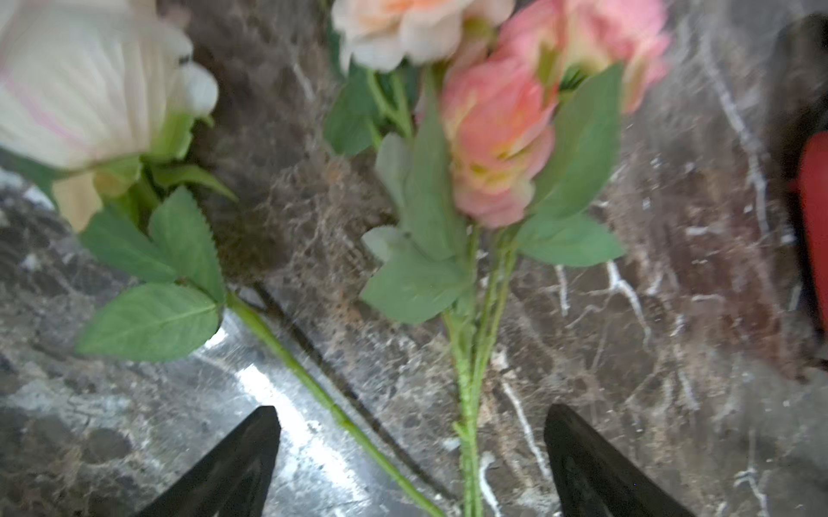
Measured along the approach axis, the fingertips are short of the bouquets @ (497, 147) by 5.6 cm.
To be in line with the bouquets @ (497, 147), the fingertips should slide 3.4 cm right.
